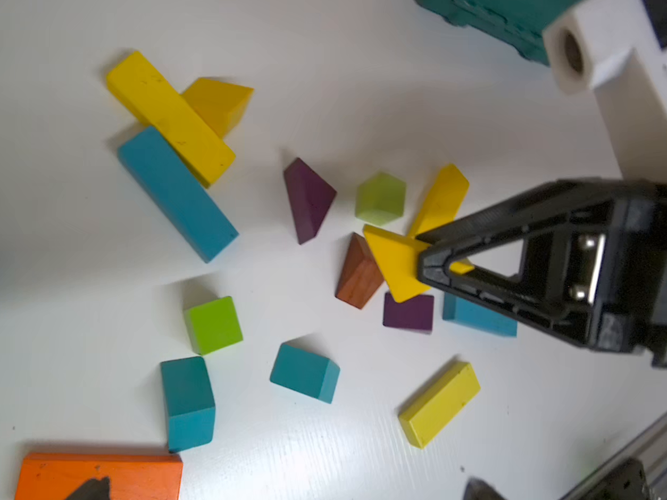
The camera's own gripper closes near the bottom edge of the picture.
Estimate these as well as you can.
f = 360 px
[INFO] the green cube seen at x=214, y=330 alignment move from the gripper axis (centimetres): 5 left, then 3 down
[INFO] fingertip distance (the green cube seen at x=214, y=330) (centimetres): 15
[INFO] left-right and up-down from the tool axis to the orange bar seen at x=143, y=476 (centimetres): 9 left, then 10 down
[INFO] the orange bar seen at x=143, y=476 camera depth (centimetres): 22
